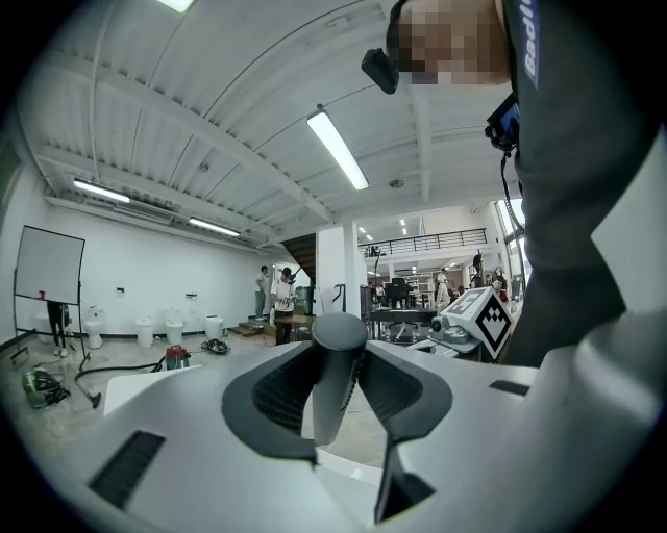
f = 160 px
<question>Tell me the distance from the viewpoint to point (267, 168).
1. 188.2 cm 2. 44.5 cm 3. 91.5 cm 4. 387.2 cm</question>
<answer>1</answer>
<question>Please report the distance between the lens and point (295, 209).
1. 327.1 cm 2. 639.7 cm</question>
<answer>1</answer>
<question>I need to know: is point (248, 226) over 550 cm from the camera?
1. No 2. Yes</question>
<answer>1</answer>
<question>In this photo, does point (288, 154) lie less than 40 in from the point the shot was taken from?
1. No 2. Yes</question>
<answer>1</answer>
